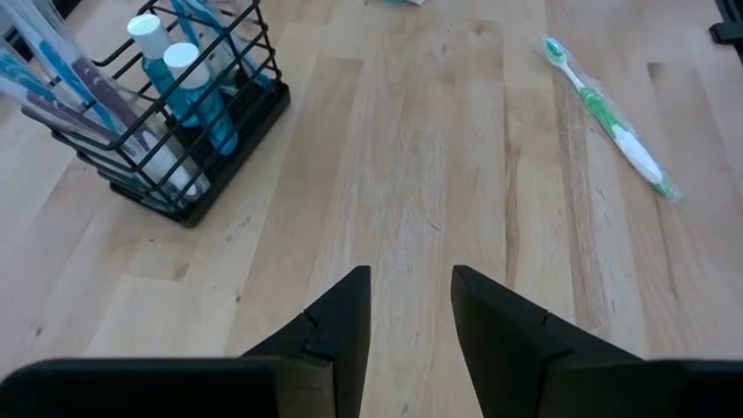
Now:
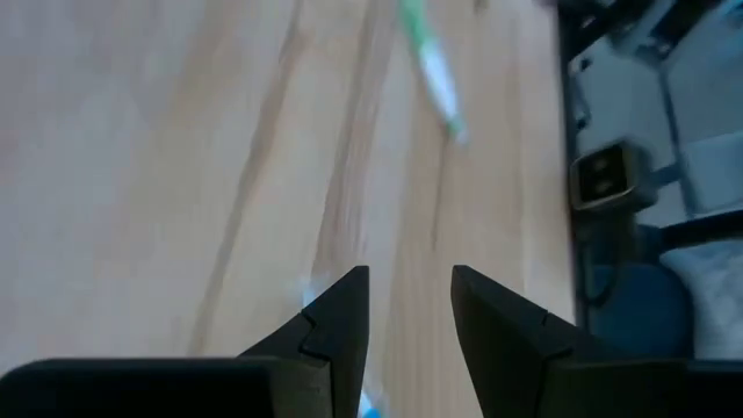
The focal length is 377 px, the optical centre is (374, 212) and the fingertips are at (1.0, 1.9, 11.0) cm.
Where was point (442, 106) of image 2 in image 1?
[647, 174]
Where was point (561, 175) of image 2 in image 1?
out of view
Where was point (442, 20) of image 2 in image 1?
[623, 97]
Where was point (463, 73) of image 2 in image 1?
[658, 139]
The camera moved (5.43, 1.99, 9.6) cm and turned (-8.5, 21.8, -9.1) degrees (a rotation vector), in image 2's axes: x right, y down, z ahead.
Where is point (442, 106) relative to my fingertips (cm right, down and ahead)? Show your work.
Match in image 1: (647, 174)
Lens distortion: small
Without the rotation = (647, 174) rotated by (8.5, -21.8, 9.1) degrees = (478, 154)
Shift in y = 154 - 106 = 48 px
Pixels from centre = 154 - 212 = -58 px
Depth = (focal length · move down - pixels from centre · move ahead) / shift = (377 · 1.99 - (-58) · 9.6) / 48 = (750.23 - (-556.8)) / 48 = 1307.03 / 48 = 27.2 cm
Right of the camera = (x - centre x) · depth / focal length = (442 - 374) · 27.2 / 377 = 4.9 cm
Down from the camera = (y - centre y) · depth / focal length = (106 - 212) · 27.2 / 377 = -7.6 cm
From the fingertips = (right, down, depth) - fingertips = (4.9, -7.6, 27.2) - (1.0, 1.9, 11.0) = (3.9, -9.5, 16.2) cm
Would the fingertips close on that exact spot? no
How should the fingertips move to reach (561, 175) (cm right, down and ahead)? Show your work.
Match in image 1: out of view, so can't triangulate
Depth ≈ 29.7 cm
Right of the camera = (x - centre x) · depth / focal length = (561 - 374) · 29.7 / 377 = 14.7 cm
Down from the camera = (y - centre y) · depth / focal length = (175 - 212) · 29.7 / 377 = -2.9 cm
From the fingertips = (right, down, depth) - fingertips = (14.7, -2.9, 29.7) - (1.0, 1.9, 11.0) = (13.7, -4.8, 18.7) cm
Would the fingertips close on that exact spot? no
